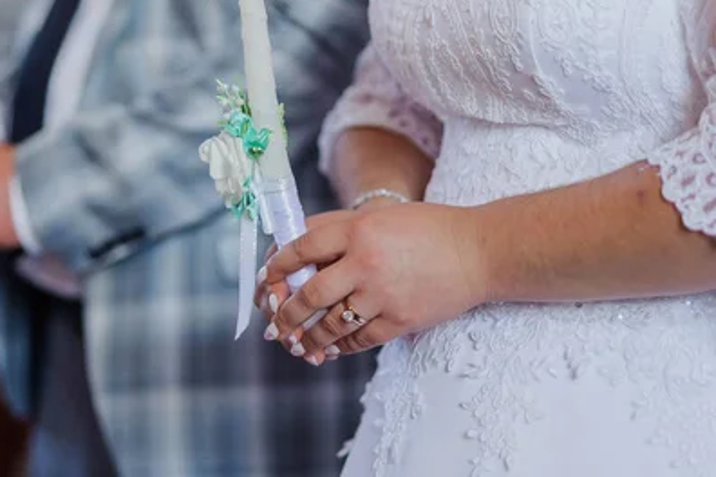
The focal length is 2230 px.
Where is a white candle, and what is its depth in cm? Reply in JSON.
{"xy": [259, 40], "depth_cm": 147.0}
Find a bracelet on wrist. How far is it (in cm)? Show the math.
Location: (376, 196)
Edges: (348, 206), (409, 197)
Apparent size = √((409 - 348)² + (206 - 197)²) = 62 px
Real size ≈ 4.9 cm
Distance from the camera = focal length × real size / apparent size = 2230 × 4.9 / 62 = 176.2 cm
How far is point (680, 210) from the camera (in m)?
1.447
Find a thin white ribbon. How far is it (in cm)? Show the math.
Location: (281, 232)
Edges: (239, 336), (282, 179)
Apparent size = √((282 - 239)² + (336 - 179)²) = 163 px
Real size ≈ 11.1 cm
Distance from the camera = focal length × real size / apparent size = 2230 × 11.1 / 163 = 151.9 cm
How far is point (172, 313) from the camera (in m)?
2.205
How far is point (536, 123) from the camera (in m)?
1.617
